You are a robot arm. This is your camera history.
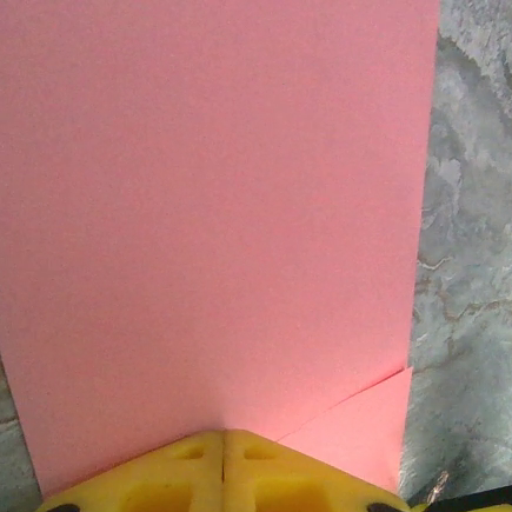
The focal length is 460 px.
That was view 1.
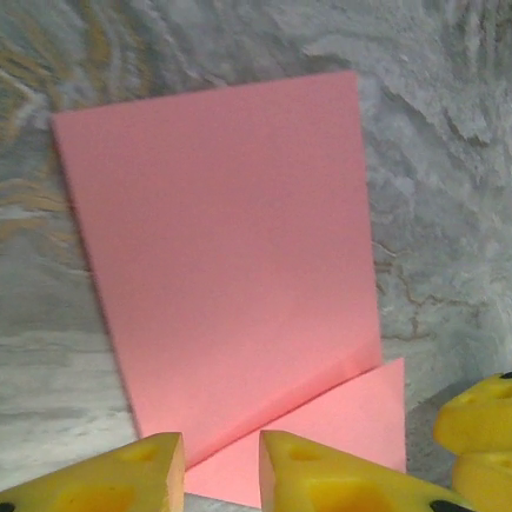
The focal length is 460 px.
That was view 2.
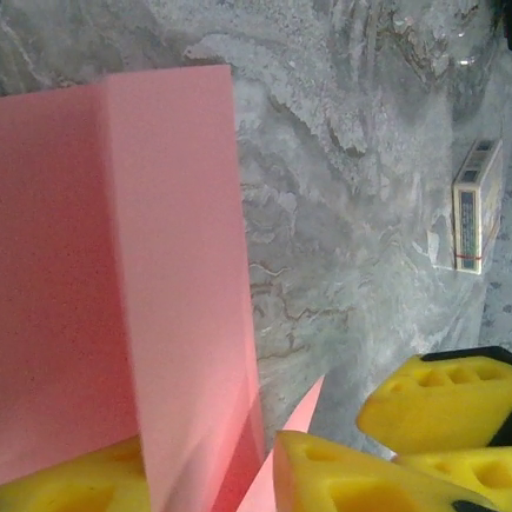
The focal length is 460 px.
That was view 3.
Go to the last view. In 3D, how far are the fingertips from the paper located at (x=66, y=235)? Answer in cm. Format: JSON {"result_cm": 5.6}
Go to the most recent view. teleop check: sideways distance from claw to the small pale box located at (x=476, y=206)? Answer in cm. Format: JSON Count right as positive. {"right_cm": 18.6}
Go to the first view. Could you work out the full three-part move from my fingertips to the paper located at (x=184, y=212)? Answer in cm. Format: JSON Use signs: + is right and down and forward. {"right_cm": -0.6, "down_cm": -4.9, "forward_cm": 0.6}
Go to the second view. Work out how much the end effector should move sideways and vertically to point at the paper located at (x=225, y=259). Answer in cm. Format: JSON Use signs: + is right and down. {"right_cm": 0.2, "down_cm": -1.9}
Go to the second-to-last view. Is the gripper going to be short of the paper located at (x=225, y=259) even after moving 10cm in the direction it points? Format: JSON {"result": false}
